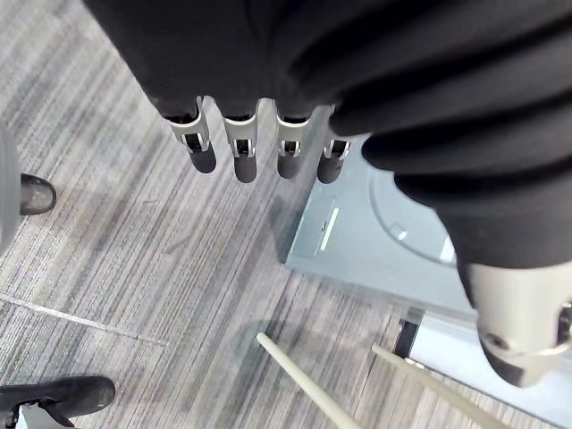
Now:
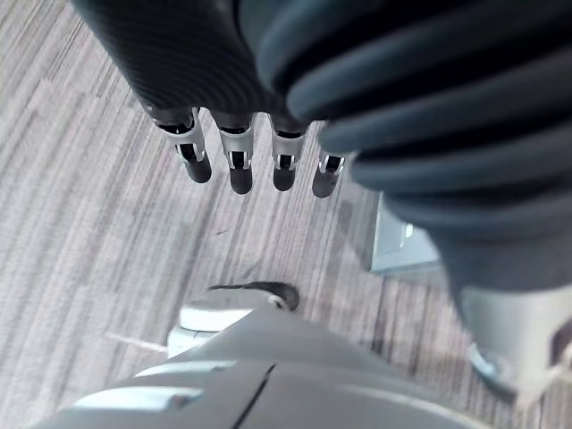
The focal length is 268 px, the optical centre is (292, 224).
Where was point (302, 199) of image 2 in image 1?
[241, 185]
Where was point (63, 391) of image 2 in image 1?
out of view
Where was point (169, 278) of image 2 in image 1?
[79, 239]
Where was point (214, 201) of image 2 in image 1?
[148, 165]
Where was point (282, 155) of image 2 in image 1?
moved
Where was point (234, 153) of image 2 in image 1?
moved
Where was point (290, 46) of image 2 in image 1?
moved
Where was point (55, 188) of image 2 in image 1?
out of view
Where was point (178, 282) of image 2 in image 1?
[89, 245]
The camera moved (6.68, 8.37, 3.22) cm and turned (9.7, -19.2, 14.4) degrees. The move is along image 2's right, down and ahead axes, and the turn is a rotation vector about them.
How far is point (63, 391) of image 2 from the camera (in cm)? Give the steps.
Match in image 1: out of view, so can't triangulate
Estimated depth ≈ 48.7 cm
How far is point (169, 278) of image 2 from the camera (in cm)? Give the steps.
Match in image 1: (79, 239)
Lens distortion: small
With the camera's turn undone = (79, 239) rotated by (-9.7, 19.2, -14.4) degrees = (207, 314)
Disparity in x = 207 − 169 = 38 px
Pixels from centre = 207 − 292 = -85 px
Depth = (focal length × move right − pixels from centre × move ahead) ÷ disparity = (268 × 6.68 − (-85) × 3.22) ÷ 38 = (1790.24 − (-273.7)) ÷ 38 = 2063.94 ÷ 38 = 54.3 cm
